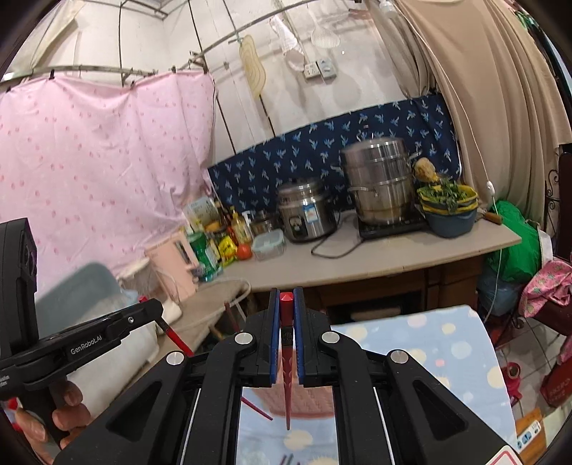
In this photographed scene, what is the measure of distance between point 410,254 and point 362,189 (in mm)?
290

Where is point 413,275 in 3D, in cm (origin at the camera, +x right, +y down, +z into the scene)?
(47.1, 12.9, 72.6)

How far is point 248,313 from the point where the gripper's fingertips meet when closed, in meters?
0.87

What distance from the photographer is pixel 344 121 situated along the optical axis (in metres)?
0.98

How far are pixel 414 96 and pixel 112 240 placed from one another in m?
1.59

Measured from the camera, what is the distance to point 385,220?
0.80 meters

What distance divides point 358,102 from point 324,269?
37.22 inches

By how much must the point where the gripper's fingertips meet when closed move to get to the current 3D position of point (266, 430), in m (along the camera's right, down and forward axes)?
(-0.040, 0.324, 0.175)

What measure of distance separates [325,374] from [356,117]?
1.17 m

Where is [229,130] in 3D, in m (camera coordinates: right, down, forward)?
(-0.371, -0.703, 1.263)

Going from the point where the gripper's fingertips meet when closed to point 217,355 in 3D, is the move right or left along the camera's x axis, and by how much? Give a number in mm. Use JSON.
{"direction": "left", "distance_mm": 25}

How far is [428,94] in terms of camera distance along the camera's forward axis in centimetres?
79.3

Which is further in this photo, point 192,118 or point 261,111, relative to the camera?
point 261,111

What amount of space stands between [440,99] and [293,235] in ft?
3.46

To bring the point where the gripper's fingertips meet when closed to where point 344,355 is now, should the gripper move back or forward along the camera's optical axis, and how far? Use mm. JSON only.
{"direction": "back", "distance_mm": 64}

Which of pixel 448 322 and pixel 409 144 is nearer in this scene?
pixel 448 322

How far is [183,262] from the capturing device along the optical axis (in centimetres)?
80.2

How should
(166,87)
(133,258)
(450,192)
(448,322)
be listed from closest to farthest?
(448,322), (450,192), (133,258), (166,87)

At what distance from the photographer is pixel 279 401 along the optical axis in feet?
1.00

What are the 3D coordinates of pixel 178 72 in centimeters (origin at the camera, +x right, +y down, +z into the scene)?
(-63.8, -98.7, 90.2)

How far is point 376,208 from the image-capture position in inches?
30.90

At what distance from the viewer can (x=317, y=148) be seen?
1080mm

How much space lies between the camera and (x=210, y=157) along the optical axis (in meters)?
1.31

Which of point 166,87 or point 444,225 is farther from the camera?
point 166,87

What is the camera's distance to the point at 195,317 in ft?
2.13

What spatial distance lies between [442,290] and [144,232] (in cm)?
129.0

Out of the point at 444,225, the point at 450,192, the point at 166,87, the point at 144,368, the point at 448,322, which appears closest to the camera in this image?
the point at 448,322
